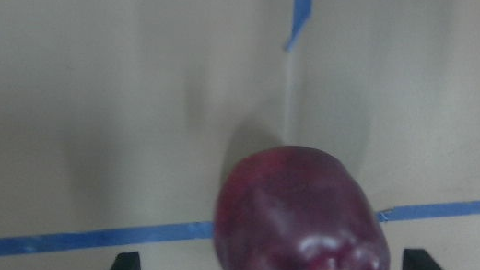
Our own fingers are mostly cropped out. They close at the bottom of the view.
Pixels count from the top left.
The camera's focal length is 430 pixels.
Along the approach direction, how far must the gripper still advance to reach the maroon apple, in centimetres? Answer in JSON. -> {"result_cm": 1.7}
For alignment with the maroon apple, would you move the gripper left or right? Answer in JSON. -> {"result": "right"}
